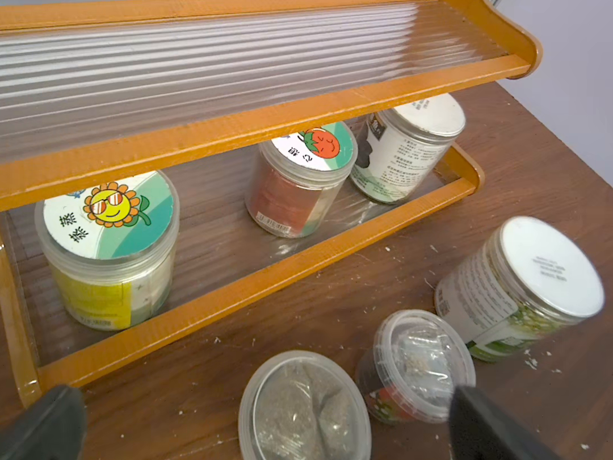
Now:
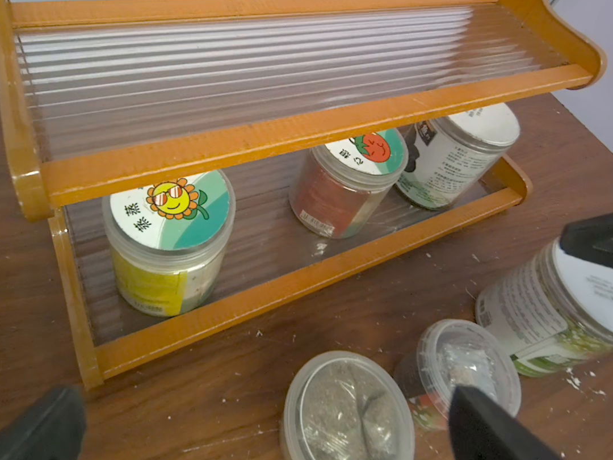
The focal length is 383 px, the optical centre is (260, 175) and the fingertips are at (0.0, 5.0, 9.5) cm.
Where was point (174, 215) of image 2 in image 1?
[114, 223]
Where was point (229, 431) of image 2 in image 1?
[187, 444]
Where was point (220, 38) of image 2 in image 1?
[157, 40]
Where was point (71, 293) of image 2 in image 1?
[10, 313]
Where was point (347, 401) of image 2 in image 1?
[303, 401]
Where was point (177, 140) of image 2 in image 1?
[106, 144]
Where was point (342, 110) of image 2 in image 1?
[283, 106]
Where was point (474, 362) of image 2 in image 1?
[430, 350]
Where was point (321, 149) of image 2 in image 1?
[269, 148]
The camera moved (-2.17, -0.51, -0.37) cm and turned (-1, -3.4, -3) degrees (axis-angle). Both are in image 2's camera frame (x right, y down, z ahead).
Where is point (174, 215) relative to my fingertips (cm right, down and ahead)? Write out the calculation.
In image 1: (114, 223)
Lens distortion: small
With the camera's turn undone = (114, 223) rotated by (1, 3.4, 3) degrees = (138, 208)
Shift in x = 138 - 174 = -36 px
Pixels from centre = 138 - 260 = -122 px
Depth = (focal length * move right - pixels from centre * move ahead) / shift = (383 * (-2.17) - (-122) * (-0.37)) / (-36) = (-831.11 - 45.14) / (-36) = -876.25 / (-36) = 24.3 cm
Right of the camera = (x - centre x) * depth / focal length = (174 - 260) * 24.3 / 383 = -5.5 cm
Down from the camera = (y - centre y) * depth / focal length = (215 - 175) * 24.3 / 383 = 2.5 cm
Offset = (right, down, depth) - fingertips = (-5.5, 2.5, 24.3) - (0.0, 5.0, 9.5) = (-5.5, -2.5, 14.8) cm
Would the fingertips close on that exact spot? no
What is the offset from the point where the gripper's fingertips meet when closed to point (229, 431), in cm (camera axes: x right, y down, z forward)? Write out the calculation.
In image 1: (187, 444)
Lens distortion: small
With the camera's turn undone = (187, 444) rotated by (1, 3.4, 3) degrees = (198, 428)
Shift in x = 198 - 229 = -31 px
Pixels from centre = 198 - 260 = -62 px
Depth = (focal length * move right - pixels from centre * move ahead) / shift = (383 * (-2.17) - (-62) * (-0.37)) / (-31) = (-831.11 - 22.94) / (-31) = -854.05 / (-31) = 27.5 cm
Right of the camera ~ -2.3 cm
Down from the camera ~ 17.2 cm
Offset = (right, down, depth) - fingertips = (-2.3, 17.2, 27.5) - (0.0, 5.0, 9.5) = (-2.3, 12.2, 18.0) cm
Would the fingertips close on that exact spot? no
